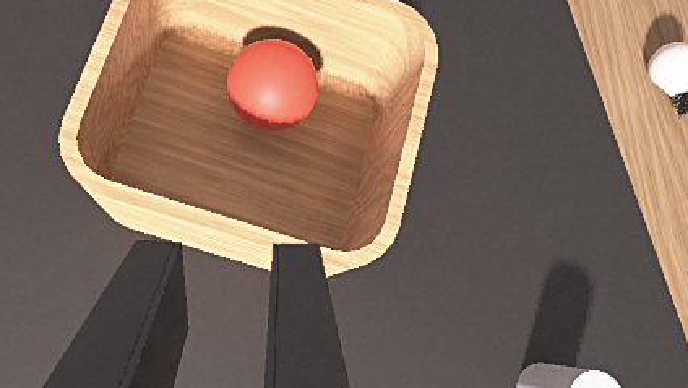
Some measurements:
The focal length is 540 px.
distant one of the bulb at pixel x=679, y=77, the bin at pixel x=190, y=127 = the bulb
the ball at pixel x=271, y=85 camera range = 0.231 m
sensor-to-pixel x=481, y=119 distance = 0.305 m
